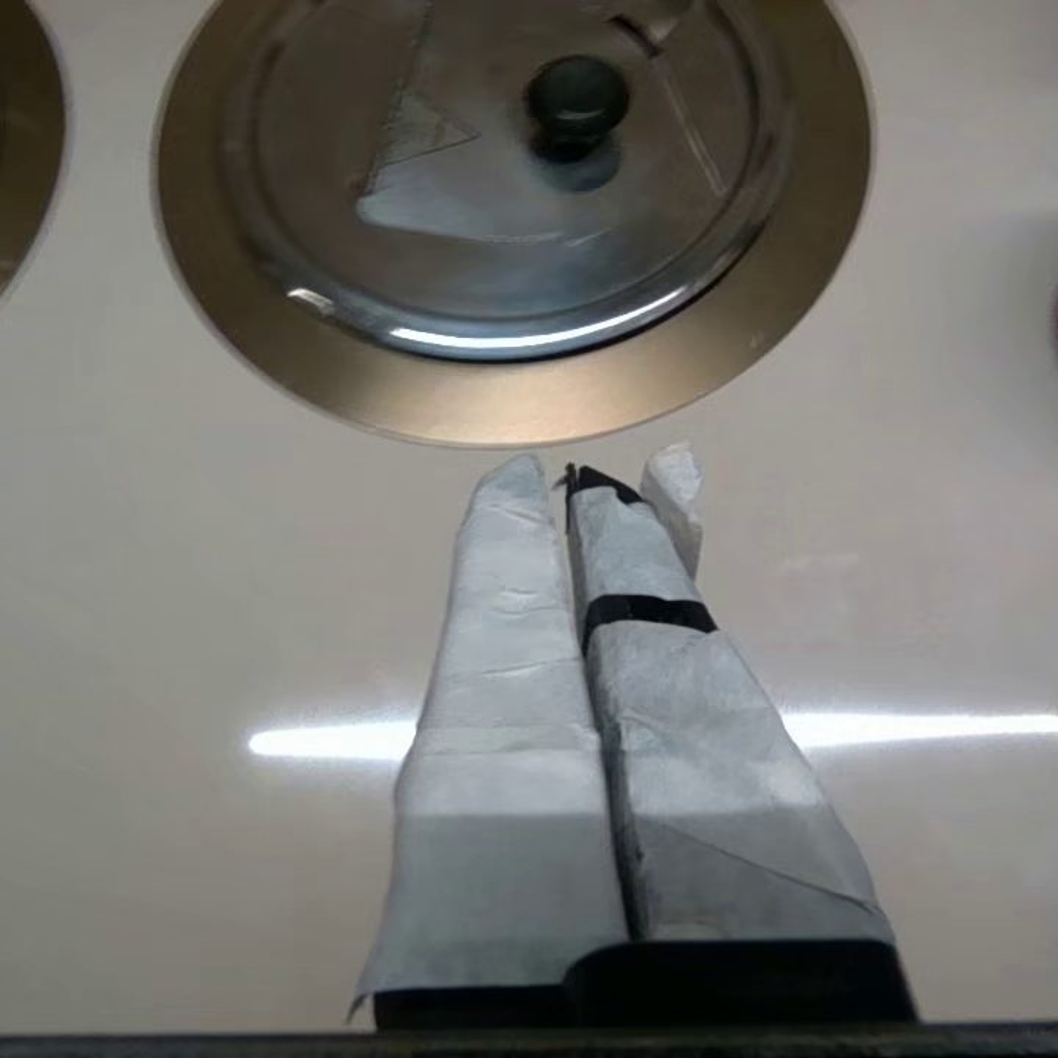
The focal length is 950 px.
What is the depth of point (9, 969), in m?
0.311
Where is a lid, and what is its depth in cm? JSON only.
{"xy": [504, 156], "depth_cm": 39.8}
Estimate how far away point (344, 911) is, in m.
0.310
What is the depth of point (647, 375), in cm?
36.5
